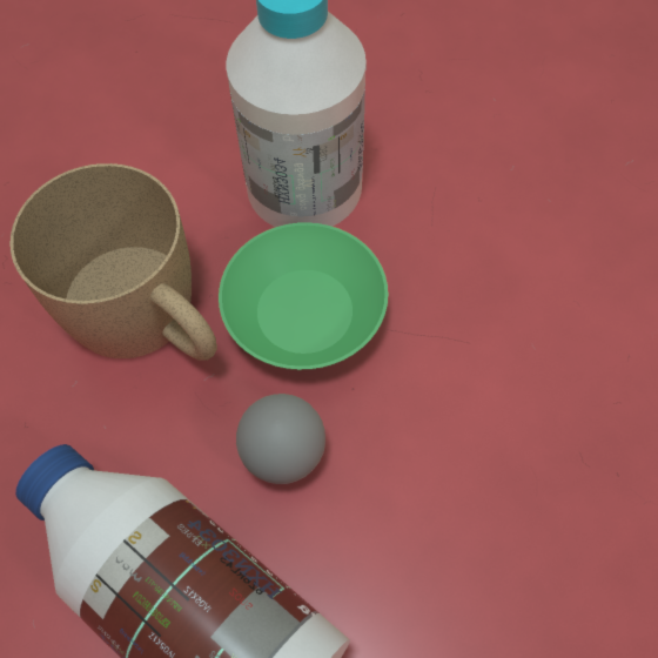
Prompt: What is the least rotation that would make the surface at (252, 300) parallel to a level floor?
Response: 45°

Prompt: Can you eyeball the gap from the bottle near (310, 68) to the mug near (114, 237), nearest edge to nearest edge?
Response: 0.05 m

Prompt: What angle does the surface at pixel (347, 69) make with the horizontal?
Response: 54°

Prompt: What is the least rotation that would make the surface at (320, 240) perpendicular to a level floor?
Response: 39°

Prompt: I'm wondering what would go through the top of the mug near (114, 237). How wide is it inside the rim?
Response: 0.07 m

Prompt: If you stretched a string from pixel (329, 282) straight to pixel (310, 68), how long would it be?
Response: 0.11 m

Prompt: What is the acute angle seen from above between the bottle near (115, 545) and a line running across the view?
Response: 40°

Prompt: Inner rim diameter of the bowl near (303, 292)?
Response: 0.08 m

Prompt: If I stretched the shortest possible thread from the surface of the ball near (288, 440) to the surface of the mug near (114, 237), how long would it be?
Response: 0.03 m

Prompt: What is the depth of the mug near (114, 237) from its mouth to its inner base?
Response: 0.06 m

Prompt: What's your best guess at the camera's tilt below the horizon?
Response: 62°

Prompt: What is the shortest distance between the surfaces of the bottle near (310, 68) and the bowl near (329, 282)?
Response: 0.01 m

